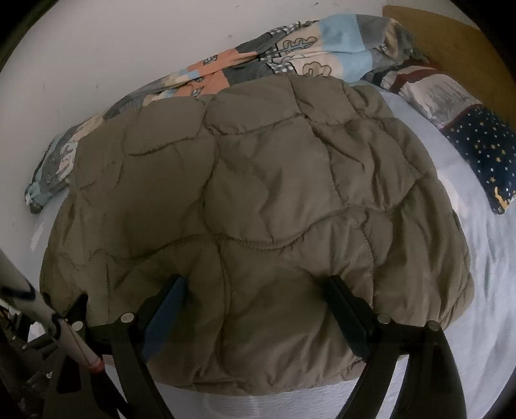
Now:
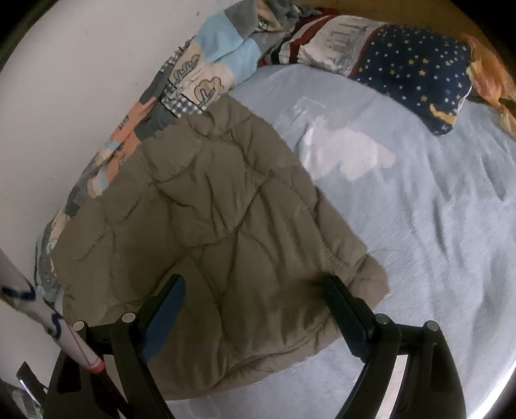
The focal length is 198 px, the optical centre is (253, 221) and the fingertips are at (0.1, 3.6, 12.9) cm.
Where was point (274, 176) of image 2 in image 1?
[429, 177]
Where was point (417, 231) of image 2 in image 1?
[476, 273]
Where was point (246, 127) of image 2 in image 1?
[398, 125]
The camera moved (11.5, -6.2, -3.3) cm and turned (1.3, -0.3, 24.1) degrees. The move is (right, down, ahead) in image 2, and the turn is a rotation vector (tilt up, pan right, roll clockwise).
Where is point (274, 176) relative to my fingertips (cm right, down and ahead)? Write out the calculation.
Same point in image 1: (429, 177)
Lens distortion: too large to triangulate
Depth ~ 15.6 cm
Right of the camera = (x - centre x) * depth / focal length = (274 - 253) * 15.6 / 198 = 1.7 cm
Down from the camera = (y - centre y) * depth / focal length = (176 - 221) * 15.6 / 198 = -3.5 cm
Offset = (right, down, depth) - fingertips = (1.7, -3.5, 15.6) - (0.1, 3.6, 12.9) = (1.6, -7.1, 2.7) cm
Is that point where the fingertips would close? no
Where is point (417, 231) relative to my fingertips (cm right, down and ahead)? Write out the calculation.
Same point in image 1: (476, 273)
Lens distortion: too large to triangulate
Depth ~ 14.6 cm
Right of the camera ~ 16.2 cm
Down from the camera ~ 1.0 cm
Offset = (right, down, depth) - fingertips = (16.2, 1.0, 14.6) - (0.1, 3.6, 12.9) = (16.1, -2.6, 1.7) cm
Is that point where the fingertips would close? no
